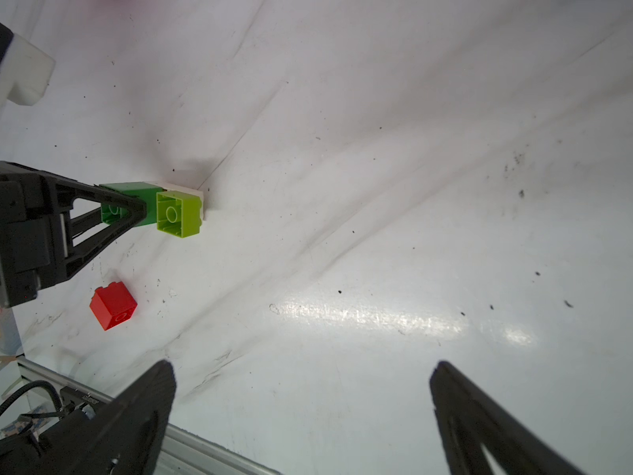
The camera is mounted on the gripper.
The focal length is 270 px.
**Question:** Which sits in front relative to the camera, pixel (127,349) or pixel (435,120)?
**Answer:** pixel (435,120)

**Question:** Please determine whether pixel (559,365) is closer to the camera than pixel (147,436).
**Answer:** No.

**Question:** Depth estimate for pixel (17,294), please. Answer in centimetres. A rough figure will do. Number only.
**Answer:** 13

